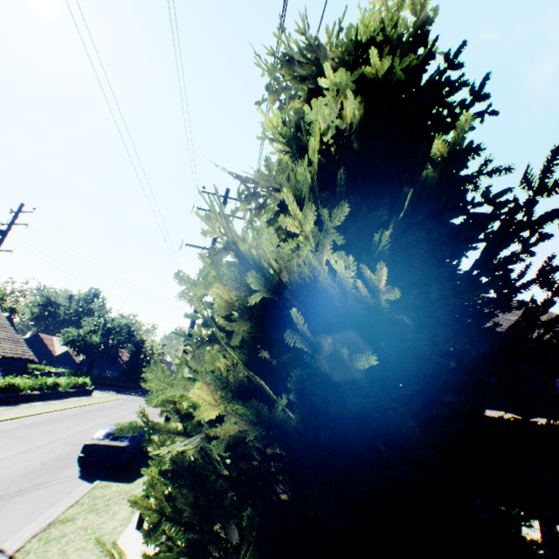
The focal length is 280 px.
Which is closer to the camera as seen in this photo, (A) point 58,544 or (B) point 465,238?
(B) point 465,238

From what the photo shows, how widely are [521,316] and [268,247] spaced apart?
159 cm

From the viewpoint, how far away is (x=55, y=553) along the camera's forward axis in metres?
6.43

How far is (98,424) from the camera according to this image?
67.1 ft

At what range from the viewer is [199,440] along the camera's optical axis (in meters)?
1.82

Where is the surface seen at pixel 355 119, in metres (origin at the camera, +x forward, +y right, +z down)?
(2.58, 0.70, -1.48)

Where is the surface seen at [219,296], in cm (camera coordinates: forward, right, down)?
(191, -41, 12)

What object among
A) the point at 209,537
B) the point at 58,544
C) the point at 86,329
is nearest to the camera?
the point at 209,537

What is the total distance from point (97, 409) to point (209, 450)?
103ft

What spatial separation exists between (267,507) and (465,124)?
2.59 metres

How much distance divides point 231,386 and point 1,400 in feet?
98.3

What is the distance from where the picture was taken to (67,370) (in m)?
50.6

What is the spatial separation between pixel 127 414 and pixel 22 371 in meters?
11.4

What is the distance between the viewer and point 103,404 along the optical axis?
2978 cm

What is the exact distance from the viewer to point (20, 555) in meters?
6.20

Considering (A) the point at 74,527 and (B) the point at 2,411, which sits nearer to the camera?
(A) the point at 74,527

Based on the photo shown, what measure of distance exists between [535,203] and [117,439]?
50.6 ft

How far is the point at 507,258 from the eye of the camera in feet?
6.51

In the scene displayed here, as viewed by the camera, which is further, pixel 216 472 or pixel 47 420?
pixel 47 420

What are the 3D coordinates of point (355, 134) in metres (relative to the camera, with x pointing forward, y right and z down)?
(2.65, 0.72, -1.38)

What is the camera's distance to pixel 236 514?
6.48ft

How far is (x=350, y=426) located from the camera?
1788 millimetres

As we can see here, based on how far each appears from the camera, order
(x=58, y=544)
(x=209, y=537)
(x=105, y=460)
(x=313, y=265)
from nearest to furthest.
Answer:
(x=313, y=265) < (x=209, y=537) < (x=58, y=544) < (x=105, y=460)
